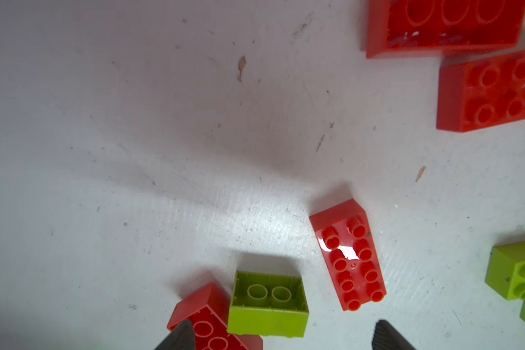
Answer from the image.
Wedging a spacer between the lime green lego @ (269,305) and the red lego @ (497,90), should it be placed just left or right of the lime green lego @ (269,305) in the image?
right
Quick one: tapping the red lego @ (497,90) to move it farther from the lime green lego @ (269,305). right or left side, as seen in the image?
left
